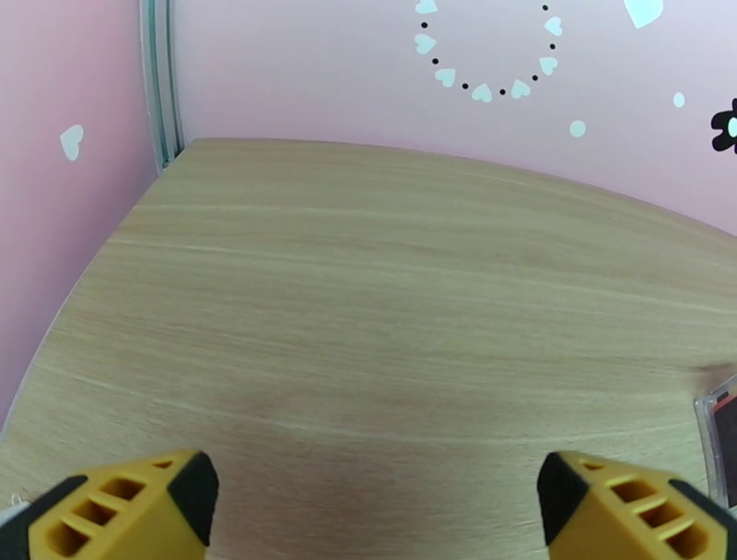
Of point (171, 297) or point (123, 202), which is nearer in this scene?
point (171, 297)

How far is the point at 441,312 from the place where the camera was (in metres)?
0.253

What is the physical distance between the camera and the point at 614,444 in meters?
0.187

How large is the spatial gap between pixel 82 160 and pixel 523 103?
47.0 cm

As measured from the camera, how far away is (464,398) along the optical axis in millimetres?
208

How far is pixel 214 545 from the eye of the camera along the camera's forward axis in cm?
13.6

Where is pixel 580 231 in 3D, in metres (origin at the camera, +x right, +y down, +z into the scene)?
(0.212, -0.056, 0.346)

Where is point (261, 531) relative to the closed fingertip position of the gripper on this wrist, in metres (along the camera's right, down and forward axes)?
(-0.053, 0.064, 0.056)

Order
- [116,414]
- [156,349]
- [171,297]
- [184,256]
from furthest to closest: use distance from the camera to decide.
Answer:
[184,256] > [171,297] > [156,349] > [116,414]

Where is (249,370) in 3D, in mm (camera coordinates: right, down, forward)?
(-69, 47, 208)

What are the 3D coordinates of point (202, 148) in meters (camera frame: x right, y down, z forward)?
(-0.195, -0.160, 0.396)

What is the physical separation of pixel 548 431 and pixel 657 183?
1.446ft

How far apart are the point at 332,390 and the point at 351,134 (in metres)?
0.319

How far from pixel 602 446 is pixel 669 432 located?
6.8 cm

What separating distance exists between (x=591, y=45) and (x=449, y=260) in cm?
31.8

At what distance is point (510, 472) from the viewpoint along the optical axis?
0.177 metres

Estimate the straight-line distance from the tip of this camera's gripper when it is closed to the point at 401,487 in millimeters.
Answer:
94

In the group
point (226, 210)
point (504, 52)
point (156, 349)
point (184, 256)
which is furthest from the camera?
point (504, 52)

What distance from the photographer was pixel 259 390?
201 millimetres

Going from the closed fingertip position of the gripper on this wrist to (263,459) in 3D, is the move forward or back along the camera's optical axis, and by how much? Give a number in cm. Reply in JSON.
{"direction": "forward", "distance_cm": 8.3}

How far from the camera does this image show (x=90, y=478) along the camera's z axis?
62mm

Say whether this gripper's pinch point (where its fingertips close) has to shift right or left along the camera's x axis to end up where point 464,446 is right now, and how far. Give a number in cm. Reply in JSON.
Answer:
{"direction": "right", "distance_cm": 4.7}

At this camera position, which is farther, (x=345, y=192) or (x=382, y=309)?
(x=345, y=192)

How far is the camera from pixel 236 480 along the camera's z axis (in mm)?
163

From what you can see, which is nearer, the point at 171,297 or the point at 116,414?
the point at 116,414

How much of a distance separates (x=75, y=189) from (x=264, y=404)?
10.97 inches

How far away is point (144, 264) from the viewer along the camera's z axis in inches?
10.20
